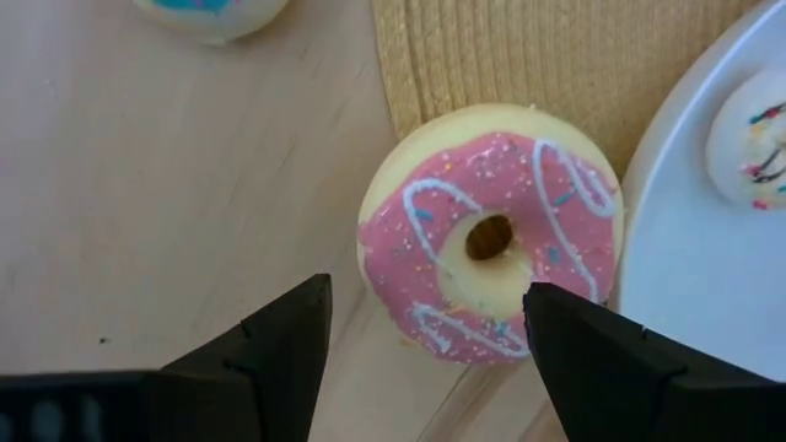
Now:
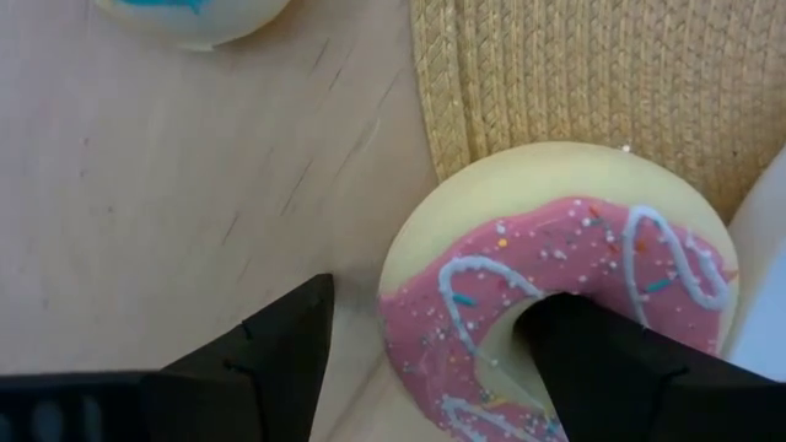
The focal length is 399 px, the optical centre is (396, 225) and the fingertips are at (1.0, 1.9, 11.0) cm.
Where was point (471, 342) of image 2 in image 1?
[432, 251]
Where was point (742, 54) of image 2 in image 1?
[620, 45]
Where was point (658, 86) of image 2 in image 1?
[561, 69]
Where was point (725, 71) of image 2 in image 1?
[609, 58]
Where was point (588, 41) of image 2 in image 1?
[506, 35]
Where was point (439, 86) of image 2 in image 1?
[396, 69]
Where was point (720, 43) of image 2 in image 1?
[603, 37]
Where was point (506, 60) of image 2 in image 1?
[446, 50]
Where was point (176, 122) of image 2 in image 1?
[194, 101]
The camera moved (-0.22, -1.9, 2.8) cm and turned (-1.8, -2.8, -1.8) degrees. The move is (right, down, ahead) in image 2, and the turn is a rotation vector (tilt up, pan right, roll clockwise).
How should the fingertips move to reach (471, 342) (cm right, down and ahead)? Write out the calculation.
Same point in image 1: (432, 251)
Lens distortion: small
With the camera's turn undone = (432, 251) rotated by (1.8, 2.8, 1.8) degrees = (451, 240)
Parallax in y = 240 - 342 = -102 px
Pixels from centre = 240 - 225 = 15 px
Depth = (focal length · move down - pixels from centre · move ahead) / parallax = (399 · (-1.9) - 15 · 2.8) / (-102) = (-758.1 - 42) / (-102) = -800.1 / (-102) = 7.8 cm
Right of the camera = (x - centre x) · depth / focal length = (471 - 396) · 7.8 / 399 = 1.5 cm
Down from the camera = (y - centre y) · depth / focal length = (342 - 225) · 7.8 / 399 = 2.3 cm
Offset = (right, down, depth) - fingertips = (1.5, 2.3, 7.8) - (1.0, 1.9, 11.0) = (0.5, 0.4, -3.2) cm
Between the fingers? maybe
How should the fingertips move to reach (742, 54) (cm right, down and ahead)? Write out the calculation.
Same point in image 1: (620, 45)
Lens distortion: small
With the camera's turn undone = (620, 45) rotated by (1.8, 2.8, 1.8) degrees = (656, 32)
Parallax in x = 656 - 742 = -86 px
Pixels from centre = 656 - 396 = 260 px
Depth = (focal length · move right - pixels from centre · move ahead) / parallax = (399 · (-0.22) - 260 · 2.8) / (-86) = (-87.78 - 728) / (-86) = -815.78 / (-86) = 9.5 cm
Right of the camera = (x - centre x) · depth / focal length = (742 - 396) · 9.5 / 399 = 8.2 cm
Down from the camera = (y - centre y) · depth / focal length = (54 - 225) · 9.5 / 399 = -4.1 cm
Offset = (right, down, depth) - fingertips = (8.2, -4.1, 9.5) - (1.0, 1.9, 11.0) = (7.2, -6.0, -1.5) cm
Between the fingers? no
